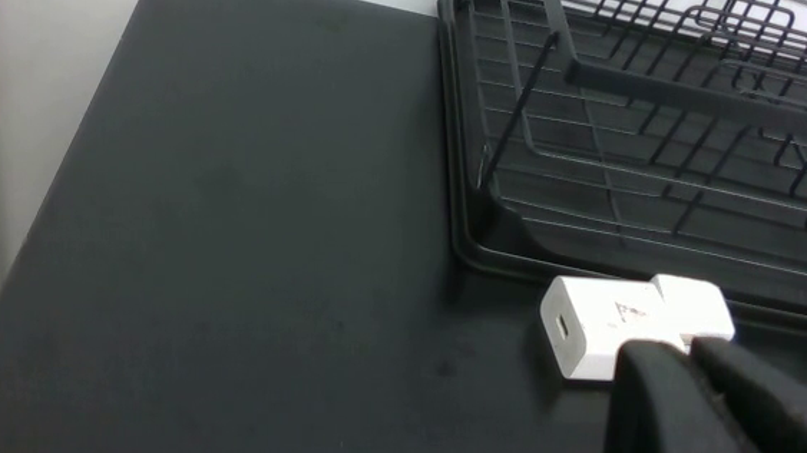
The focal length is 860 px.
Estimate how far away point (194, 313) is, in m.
0.417
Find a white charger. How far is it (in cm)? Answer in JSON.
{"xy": [607, 323], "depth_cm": 43.7}
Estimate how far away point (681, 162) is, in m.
0.609
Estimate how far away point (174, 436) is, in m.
0.361
